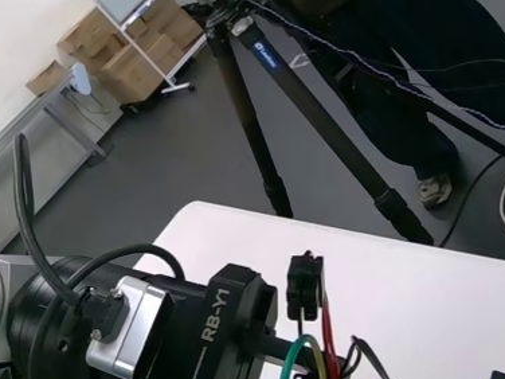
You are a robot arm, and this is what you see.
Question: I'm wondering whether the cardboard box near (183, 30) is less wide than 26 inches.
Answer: yes

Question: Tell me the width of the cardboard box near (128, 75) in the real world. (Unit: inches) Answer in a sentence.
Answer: I'd put it at 19.3 inches.

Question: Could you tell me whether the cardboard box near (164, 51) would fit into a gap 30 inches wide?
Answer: yes

